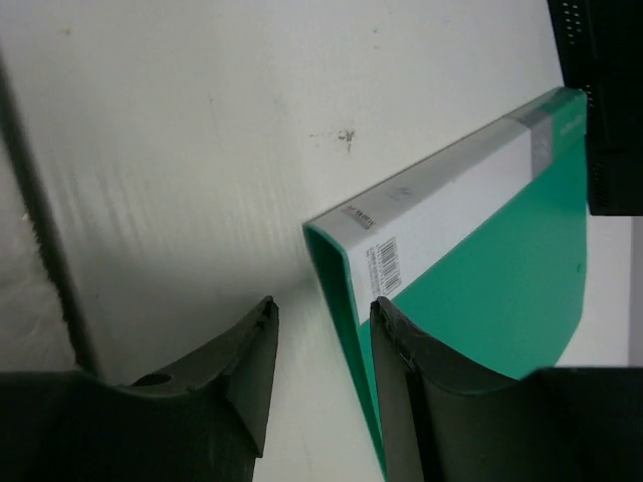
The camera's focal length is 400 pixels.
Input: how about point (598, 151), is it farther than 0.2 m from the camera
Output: yes
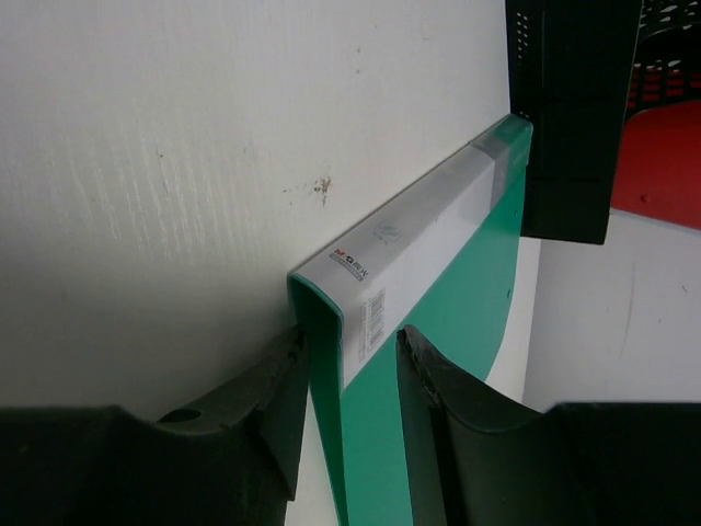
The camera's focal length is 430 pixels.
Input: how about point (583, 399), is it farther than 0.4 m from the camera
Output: yes
